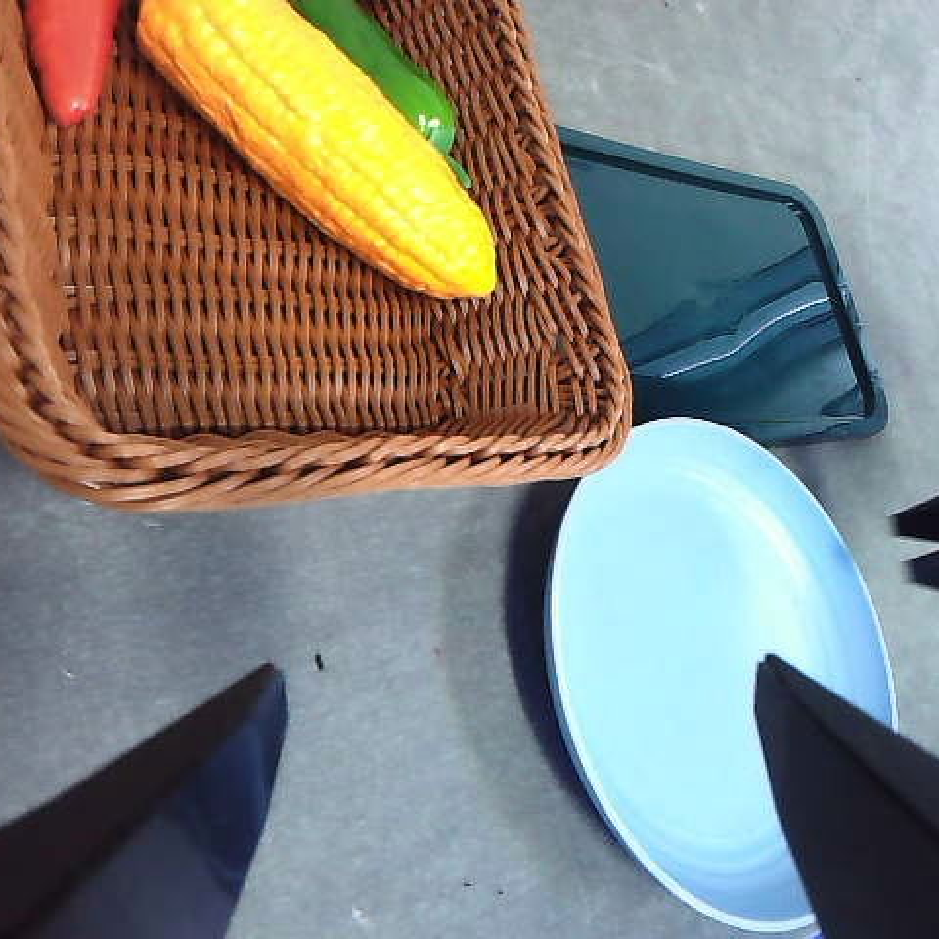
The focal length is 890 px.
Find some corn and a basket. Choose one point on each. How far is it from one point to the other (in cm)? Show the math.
Corn: pixel (315, 132), depth ≈ 27.8 cm
Basket: pixel (274, 447), depth ≈ 22.0 cm
Difference across the image ≈ 10.0 cm
Depth difference = 27.8 - 22.0 = 5.8 cm
Total distance = √(difference across the image² + depth difference²) = √(10.0² + 5.8²) = 11.6 cm
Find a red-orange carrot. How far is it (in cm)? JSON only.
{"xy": [73, 47], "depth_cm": 25.9}
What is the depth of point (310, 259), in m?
0.31
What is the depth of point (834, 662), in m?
0.42
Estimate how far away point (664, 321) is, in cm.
43.8
